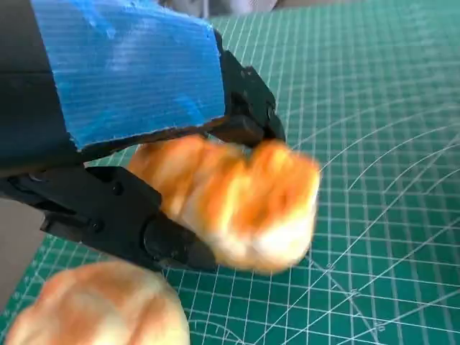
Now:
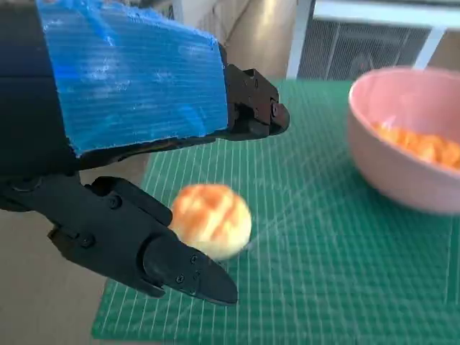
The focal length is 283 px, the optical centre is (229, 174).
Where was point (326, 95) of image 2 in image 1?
[432, 21]
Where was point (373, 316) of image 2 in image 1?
out of view
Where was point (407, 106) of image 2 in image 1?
out of view
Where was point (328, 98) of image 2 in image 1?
[436, 25]
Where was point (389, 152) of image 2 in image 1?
out of view
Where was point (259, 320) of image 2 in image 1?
out of view
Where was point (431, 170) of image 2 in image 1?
out of view
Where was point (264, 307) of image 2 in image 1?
out of view
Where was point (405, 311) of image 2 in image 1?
out of view
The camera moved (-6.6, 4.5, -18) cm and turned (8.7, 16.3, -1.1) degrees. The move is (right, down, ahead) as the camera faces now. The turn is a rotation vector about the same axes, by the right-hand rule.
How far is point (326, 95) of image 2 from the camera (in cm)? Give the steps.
In image 1: (432, 21)
Lens distortion: small
Without the rotation = (432, 21) rotated by (-8.7, -16.3, 1.1) degrees = (322, 91)
Disparity in x = 322 − 326 = -4 px, too small to triangulate
Estimated depth ≈ 49.6 cm
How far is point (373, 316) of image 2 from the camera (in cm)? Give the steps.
In image 1: out of view, so can't triangulate
Estimated depth ≈ 23.7 cm
